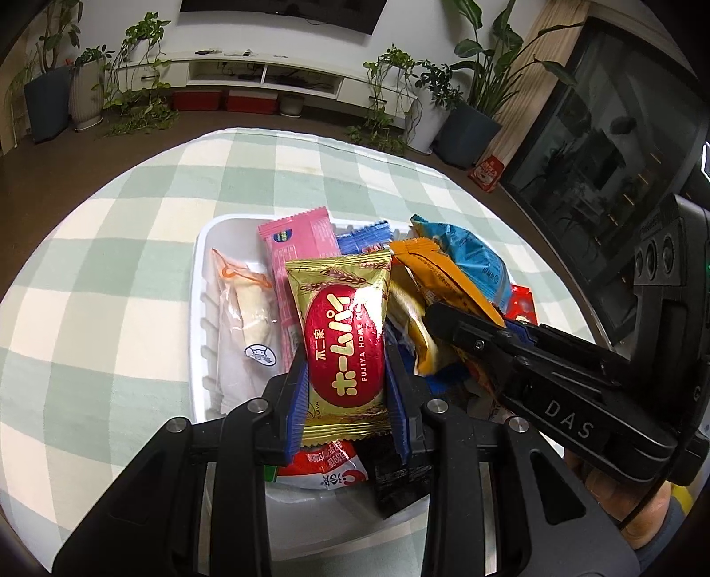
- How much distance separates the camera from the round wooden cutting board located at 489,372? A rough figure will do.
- I don't see the round wooden cutting board anywhere in the frame.
- Point to a pink packet.
- 306,249
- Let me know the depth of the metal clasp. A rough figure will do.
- I'd need a view that shows the metal clasp, and this one doesn't.
